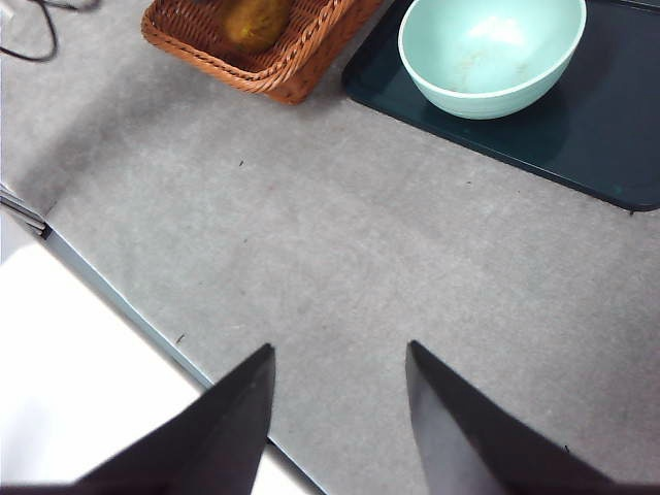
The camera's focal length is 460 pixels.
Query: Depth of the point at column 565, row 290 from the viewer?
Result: 29.1 centimeters or so.
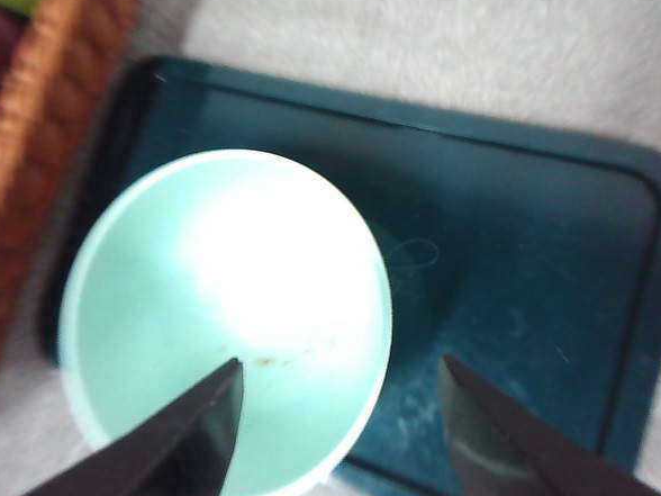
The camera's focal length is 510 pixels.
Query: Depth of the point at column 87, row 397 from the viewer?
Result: 18.2 centimeters or so.
